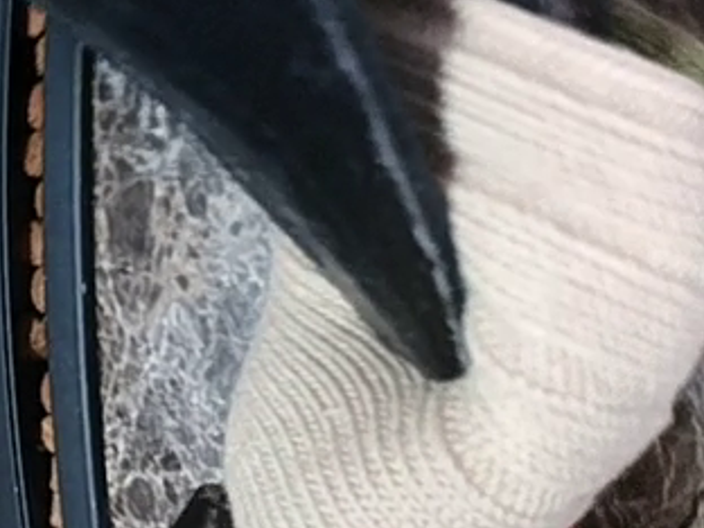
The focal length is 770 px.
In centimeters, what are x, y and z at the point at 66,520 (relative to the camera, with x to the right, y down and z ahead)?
(-5.1, 4.8, 13.0)

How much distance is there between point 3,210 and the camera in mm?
126

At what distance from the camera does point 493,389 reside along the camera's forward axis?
0.07 metres

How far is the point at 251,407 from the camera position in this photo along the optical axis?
0.248 ft

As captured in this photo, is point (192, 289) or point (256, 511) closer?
point (256, 511)

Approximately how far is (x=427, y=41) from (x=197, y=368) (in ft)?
0.25

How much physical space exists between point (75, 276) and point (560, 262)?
89mm

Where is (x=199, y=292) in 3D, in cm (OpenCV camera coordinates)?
(-2.3, 0.4, 11.4)

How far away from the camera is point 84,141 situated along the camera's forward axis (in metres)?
0.12

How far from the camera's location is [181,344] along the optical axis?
116 millimetres

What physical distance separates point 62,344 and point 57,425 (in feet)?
0.05

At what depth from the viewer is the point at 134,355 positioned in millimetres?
120

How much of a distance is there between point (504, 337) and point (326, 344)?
0.061ft

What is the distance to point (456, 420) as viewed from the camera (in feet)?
0.22

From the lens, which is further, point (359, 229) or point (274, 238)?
point (274, 238)

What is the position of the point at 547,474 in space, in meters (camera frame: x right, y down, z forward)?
(0.017, 0.019, 0.065)

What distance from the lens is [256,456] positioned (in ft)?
0.24

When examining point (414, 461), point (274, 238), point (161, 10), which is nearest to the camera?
point (161, 10)

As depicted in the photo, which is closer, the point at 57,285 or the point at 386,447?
the point at 386,447

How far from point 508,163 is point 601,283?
0.039 ft

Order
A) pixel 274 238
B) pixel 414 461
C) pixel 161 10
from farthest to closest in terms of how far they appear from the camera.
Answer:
pixel 274 238 → pixel 414 461 → pixel 161 10

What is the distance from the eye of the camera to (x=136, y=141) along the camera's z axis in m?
0.12

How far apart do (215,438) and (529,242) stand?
74mm
